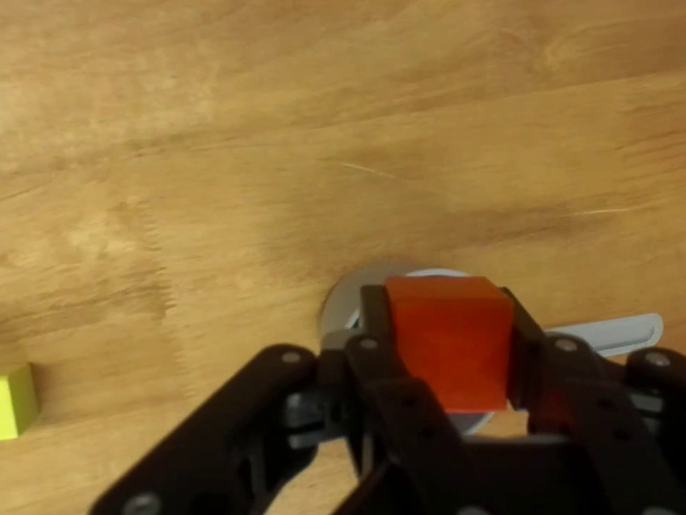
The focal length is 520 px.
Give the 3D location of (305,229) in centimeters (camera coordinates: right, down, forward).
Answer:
(-1.9, -1.4, 26.4)

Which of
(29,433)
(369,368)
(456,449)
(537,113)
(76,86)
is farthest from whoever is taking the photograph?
(537,113)

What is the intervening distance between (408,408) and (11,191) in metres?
0.210

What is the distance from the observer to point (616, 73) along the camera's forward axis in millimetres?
293

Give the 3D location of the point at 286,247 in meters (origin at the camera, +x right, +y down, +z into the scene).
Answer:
(-0.028, -0.005, 0.263)

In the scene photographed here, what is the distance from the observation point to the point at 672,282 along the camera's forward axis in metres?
0.334

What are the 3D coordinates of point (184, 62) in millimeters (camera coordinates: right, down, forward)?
(-71, -87, 233)

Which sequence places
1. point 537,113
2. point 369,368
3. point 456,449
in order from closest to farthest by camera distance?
1. point 456,449
2. point 369,368
3. point 537,113

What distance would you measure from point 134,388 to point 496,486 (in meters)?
0.218

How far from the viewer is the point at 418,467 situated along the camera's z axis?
0.078 m

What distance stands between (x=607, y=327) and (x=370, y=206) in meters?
0.131

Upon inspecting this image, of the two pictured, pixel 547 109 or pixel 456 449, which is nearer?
pixel 456 449

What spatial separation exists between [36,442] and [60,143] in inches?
5.61

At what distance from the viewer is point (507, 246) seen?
29.7cm

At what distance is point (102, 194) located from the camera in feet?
0.773

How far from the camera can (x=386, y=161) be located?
26.8 centimetres

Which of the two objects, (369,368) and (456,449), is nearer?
(456,449)

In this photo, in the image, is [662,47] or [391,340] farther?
[662,47]

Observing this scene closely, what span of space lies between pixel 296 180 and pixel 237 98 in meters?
0.047

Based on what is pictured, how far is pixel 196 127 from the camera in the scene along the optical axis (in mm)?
240

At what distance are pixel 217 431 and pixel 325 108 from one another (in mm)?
191

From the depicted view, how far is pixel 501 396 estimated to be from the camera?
0.145 metres

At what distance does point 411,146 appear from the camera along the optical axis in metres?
0.270
